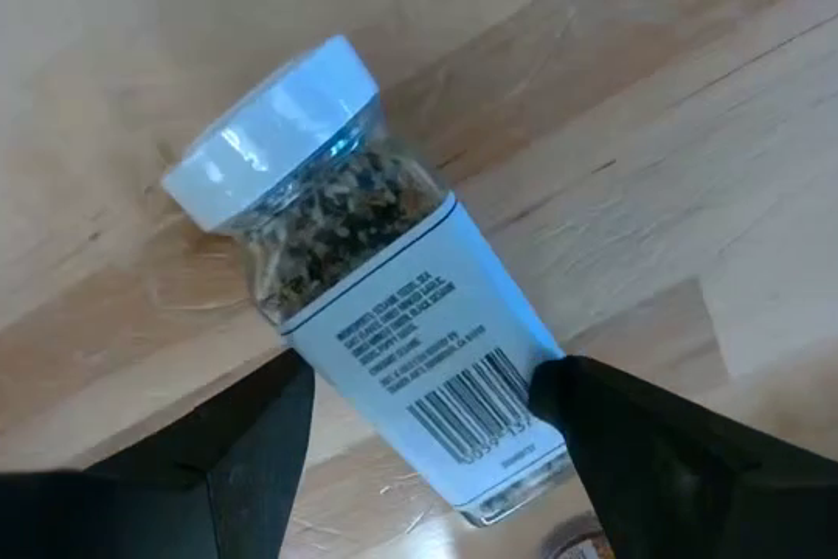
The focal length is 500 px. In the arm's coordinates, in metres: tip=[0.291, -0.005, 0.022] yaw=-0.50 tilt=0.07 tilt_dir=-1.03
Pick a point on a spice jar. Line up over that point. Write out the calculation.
Spice jar: pixel (367, 295)
Spot straight below the gripper: (437, 366)
Gap right in the image ≈ -0.016 m
Gap up in the image ≈ 0.022 m
Image right, in the arm's axes = (cos(yaw), sin(yaw)) = (cos(-0.50), sin(-0.50)) = (0.878, -0.479)
Image up, in the arm's axes = (-sin(yaw), cos(yaw)) = (0.479, 0.878)
Move = gap right × image right + gap up × image up = -0.016 × (0.878, -0.479) + 0.022 × (0.479, 0.878) = (-0.004, 0.027) m
Goal = tip + move = (0.291, -0.005) + (-0.004, 0.027) = (0.287, 0.022) m
Distance to move = √((-0.004)² + 0.027²) = 0.027 m
Lined up before the move (within 0.02 m)? 0.027 ≥ 0.02, so no
